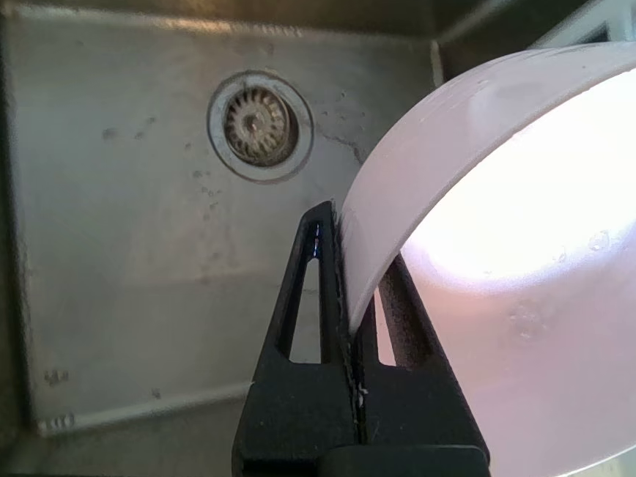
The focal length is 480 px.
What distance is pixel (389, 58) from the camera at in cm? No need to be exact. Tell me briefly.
I'd estimate 59cm.
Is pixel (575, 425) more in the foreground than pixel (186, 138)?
Yes.
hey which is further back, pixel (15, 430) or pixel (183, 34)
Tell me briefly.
Pixel (183, 34) is farther.
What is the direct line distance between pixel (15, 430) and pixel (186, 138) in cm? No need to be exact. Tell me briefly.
30cm
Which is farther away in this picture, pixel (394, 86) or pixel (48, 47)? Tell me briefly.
Pixel (394, 86) sits farther back.
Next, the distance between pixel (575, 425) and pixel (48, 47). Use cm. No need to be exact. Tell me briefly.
~48cm
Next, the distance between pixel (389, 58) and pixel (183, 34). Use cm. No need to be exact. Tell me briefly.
About 25cm, straight-line.
